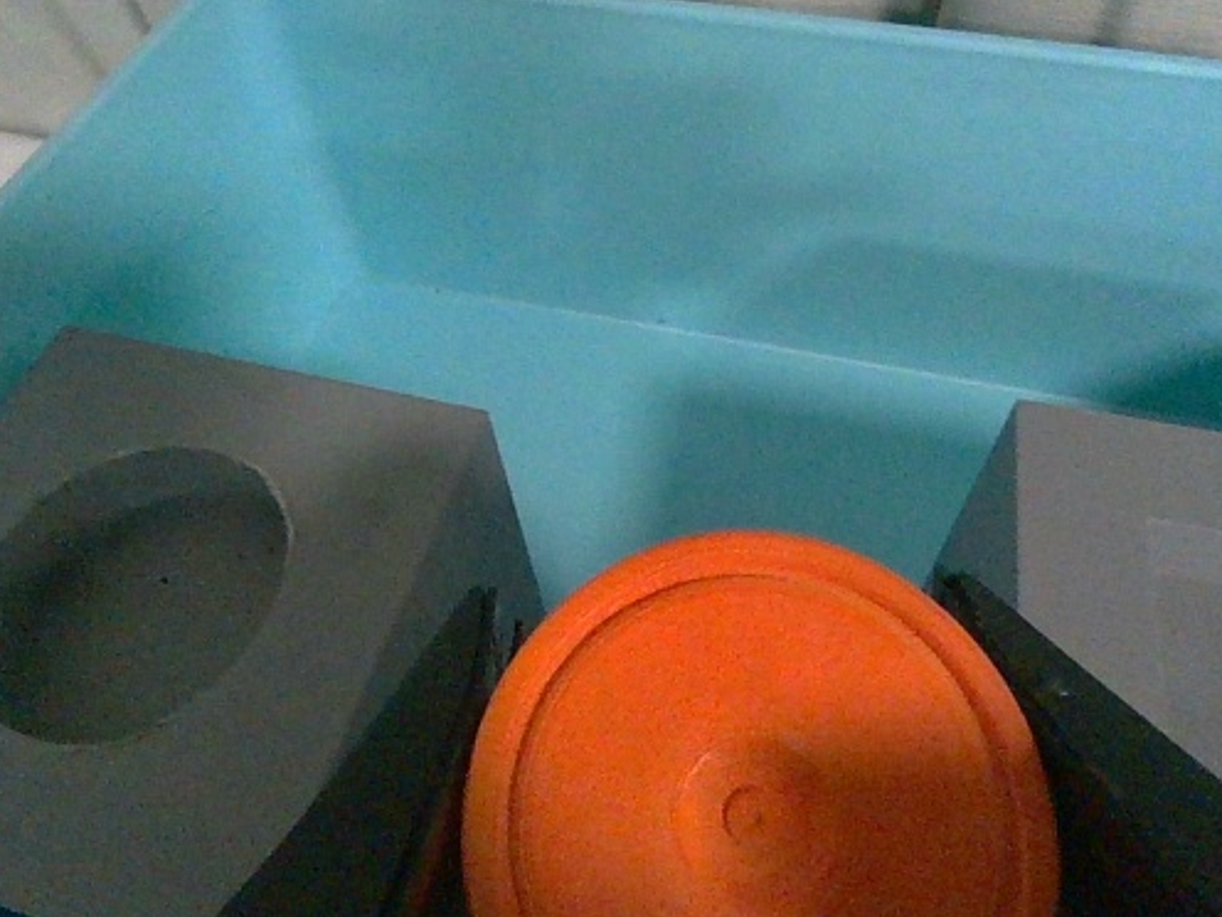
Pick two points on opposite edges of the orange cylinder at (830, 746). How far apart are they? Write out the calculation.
Actual size: about 4.4 cm
Endpoints: (476, 746), (1033, 746)
Size in pixels = 1033 - 476 = 557 px
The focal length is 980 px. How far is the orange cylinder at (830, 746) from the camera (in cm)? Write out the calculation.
Depth = focal length * actual size / size in pixels = 980 * 4.4 / 557 = 7.7 cm
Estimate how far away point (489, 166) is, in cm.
26.7
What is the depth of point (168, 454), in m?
0.174
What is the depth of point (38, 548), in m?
0.167
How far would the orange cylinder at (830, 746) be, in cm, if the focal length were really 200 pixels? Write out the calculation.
Depth = focal length * actual size / size in pixels = 200 * 4.4 / 557 = 1.6 cm
